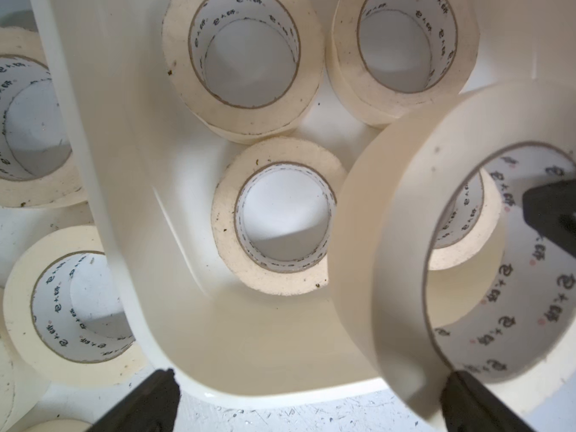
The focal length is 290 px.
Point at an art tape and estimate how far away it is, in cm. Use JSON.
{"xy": [66, 324], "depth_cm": 23.3}
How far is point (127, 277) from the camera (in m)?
0.160
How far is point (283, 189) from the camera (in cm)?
25.3
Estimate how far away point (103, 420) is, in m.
0.071
